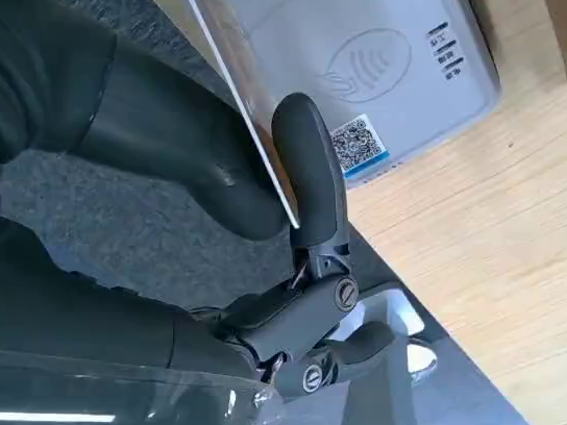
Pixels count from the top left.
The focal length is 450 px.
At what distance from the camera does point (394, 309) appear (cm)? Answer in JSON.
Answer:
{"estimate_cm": 145.1}
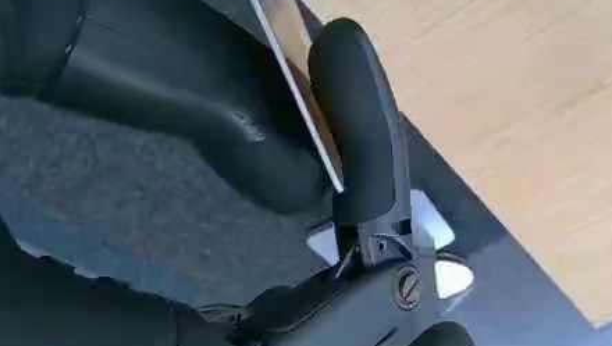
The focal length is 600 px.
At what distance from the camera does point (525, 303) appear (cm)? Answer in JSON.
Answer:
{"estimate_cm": 198.1}
